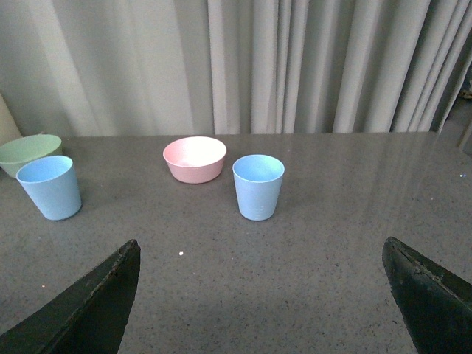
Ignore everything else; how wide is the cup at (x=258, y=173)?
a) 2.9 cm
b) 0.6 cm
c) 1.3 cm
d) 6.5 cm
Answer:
d
